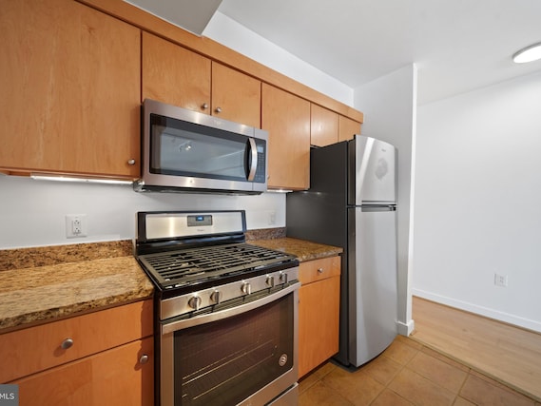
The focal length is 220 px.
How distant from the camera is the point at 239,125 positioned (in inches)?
54.4

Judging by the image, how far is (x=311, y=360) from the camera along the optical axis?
5.09ft

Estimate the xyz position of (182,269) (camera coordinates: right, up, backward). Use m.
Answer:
(-0.43, -0.32, -1.03)

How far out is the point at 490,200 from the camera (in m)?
2.65

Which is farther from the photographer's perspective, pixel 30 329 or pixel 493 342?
pixel 493 342

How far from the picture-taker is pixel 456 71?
2368 millimetres

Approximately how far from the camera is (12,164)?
801 mm

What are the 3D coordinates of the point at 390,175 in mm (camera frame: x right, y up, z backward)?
(1036, 241, -1984)

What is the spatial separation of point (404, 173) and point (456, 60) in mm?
1141

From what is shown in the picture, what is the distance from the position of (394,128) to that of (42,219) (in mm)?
2884

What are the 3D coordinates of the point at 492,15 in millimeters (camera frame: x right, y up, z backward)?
(1542, 1314, -1639)

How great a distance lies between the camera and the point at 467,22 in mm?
1708

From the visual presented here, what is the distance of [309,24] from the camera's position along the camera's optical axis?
1.71m

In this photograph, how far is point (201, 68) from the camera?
128 centimetres

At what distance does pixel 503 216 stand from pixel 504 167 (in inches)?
20.9

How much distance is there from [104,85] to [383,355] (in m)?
2.70

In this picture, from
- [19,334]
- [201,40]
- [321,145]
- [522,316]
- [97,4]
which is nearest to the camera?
[19,334]

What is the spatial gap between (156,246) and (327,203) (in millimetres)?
1315

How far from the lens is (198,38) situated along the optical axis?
49.3 inches

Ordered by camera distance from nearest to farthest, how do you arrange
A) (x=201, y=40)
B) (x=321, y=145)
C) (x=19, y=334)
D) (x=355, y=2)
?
(x=19, y=334)
(x=201, y=40)
(x=355, y=2)
(x=321, y=145)

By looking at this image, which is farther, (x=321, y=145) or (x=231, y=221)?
(x=321, y=145)

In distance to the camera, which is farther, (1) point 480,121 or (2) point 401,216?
(1) point 480,121

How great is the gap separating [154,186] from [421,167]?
3388 mm
